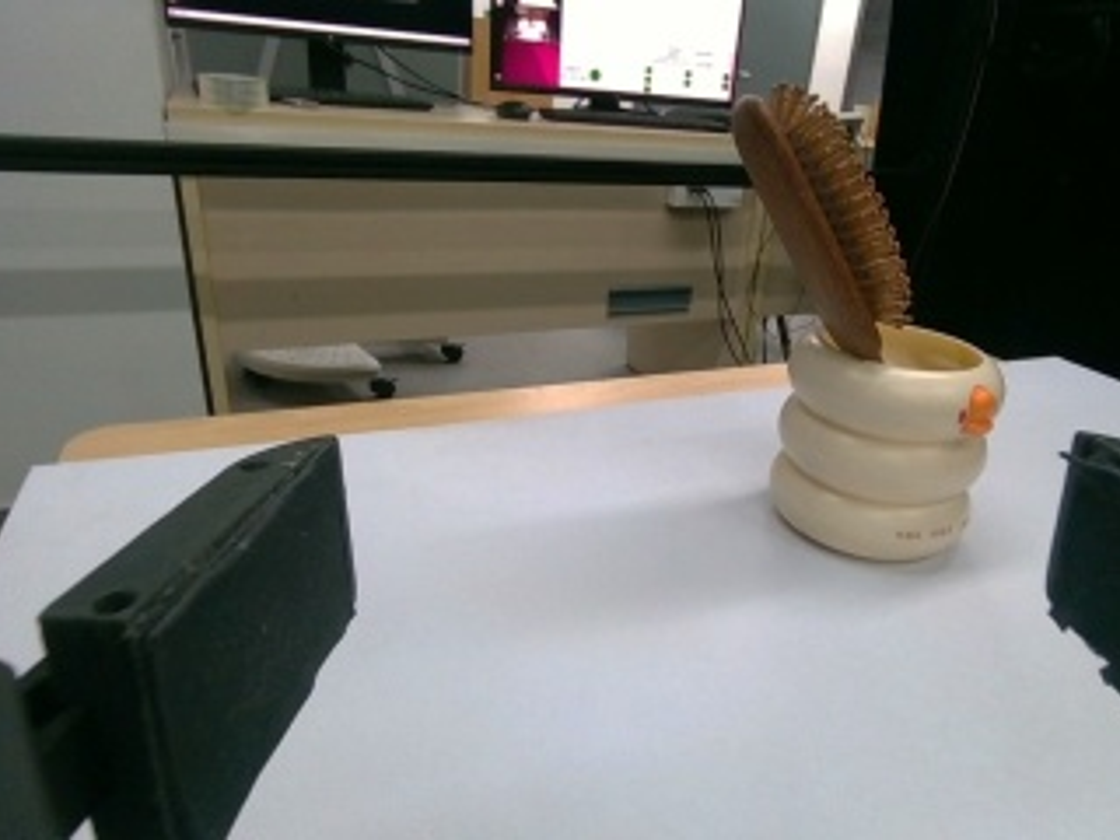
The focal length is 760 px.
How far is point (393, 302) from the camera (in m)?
1.49
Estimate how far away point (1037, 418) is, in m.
0.57
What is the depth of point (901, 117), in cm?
145.6
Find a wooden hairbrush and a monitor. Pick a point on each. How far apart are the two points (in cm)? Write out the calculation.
Wooden hairbrush: at (810, 180), depth ≈ 31.7 cm
Monitor: at (624, 54), depth ≈ 176.9 cm
Difference in the image plane ≈ 75.8 cm
Depth difference = 176.9 − 31.7 = 145.2 cm
Total distance = √(difference in the image plane² + depth difference²) = √(75.8² + 145.2²) = 163.8 cm
